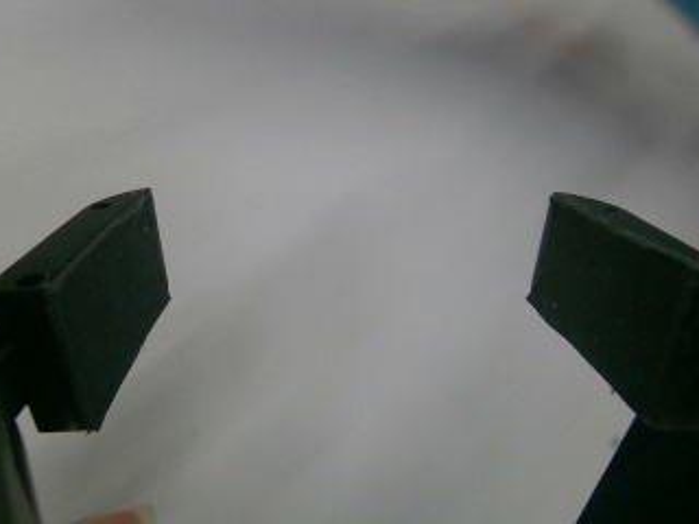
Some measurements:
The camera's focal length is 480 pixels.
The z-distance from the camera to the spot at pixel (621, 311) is 0.081 m.
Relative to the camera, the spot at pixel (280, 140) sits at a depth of 0.180 m.
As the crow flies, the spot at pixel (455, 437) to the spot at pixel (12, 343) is 0.129 m.
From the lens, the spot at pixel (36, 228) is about 0.132 m away.
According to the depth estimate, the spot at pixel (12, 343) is 0.065 m from the camera.
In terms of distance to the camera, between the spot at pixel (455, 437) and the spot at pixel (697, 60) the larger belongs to the spot at pixel (697, 60).
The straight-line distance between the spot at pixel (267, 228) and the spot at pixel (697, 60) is 0.363 m.
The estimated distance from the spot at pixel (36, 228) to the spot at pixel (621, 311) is 0.147 m.
